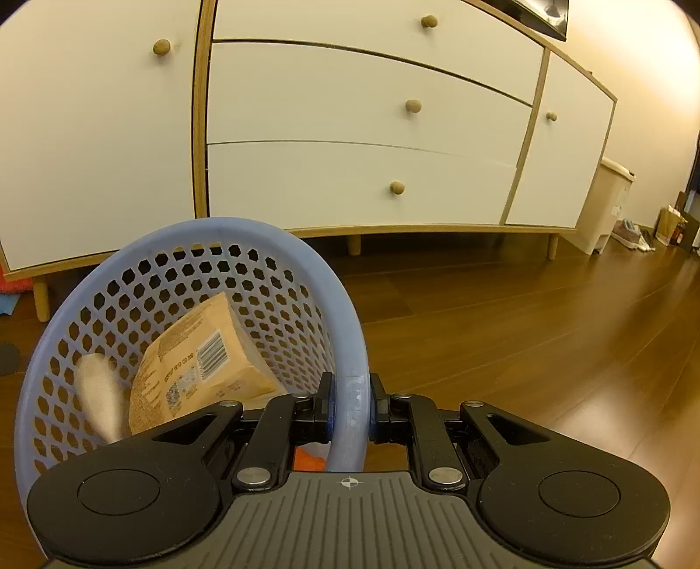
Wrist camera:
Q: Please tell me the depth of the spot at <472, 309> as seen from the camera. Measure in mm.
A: 591 mm
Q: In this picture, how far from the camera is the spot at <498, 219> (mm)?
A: 634 mm
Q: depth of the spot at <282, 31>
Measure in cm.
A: 29 cm
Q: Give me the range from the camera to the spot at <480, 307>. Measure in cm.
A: 60 cm
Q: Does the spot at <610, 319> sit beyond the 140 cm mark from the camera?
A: no
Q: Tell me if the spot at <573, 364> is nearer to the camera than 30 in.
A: yes
